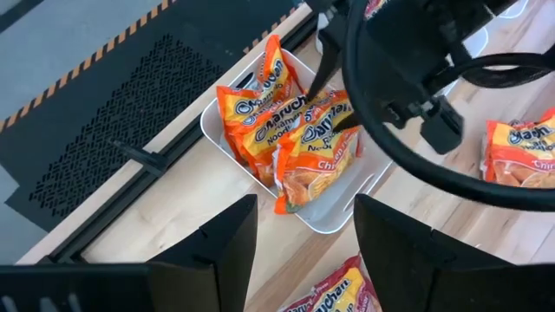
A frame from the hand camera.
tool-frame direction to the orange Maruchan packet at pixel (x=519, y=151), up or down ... down
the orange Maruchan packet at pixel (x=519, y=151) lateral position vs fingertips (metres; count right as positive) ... 0.309
